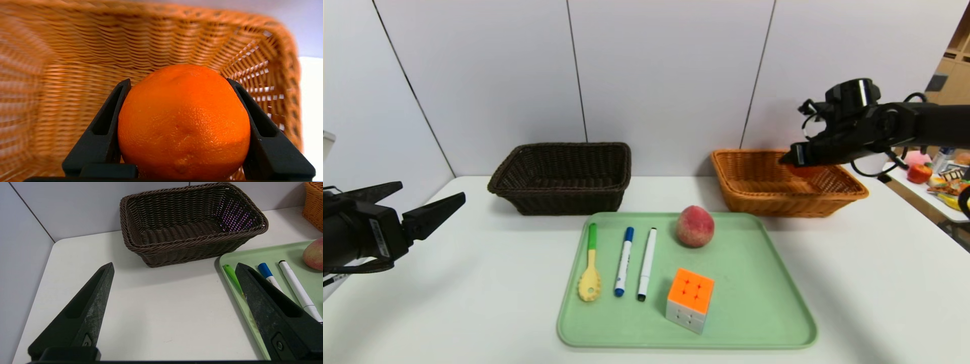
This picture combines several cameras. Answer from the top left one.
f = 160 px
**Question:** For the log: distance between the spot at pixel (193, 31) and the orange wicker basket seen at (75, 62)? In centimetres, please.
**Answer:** Straight line: 14.8 cm.

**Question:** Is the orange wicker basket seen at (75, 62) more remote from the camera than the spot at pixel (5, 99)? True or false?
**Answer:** true

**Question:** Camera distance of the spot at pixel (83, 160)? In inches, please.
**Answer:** Estimated at 2.8 in.

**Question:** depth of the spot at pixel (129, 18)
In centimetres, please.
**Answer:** Approximately 13.9 cm.

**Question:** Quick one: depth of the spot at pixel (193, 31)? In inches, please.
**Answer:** It's 5.8 in away.

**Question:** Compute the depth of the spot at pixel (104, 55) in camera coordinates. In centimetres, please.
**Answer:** Close to 19.0 cm.

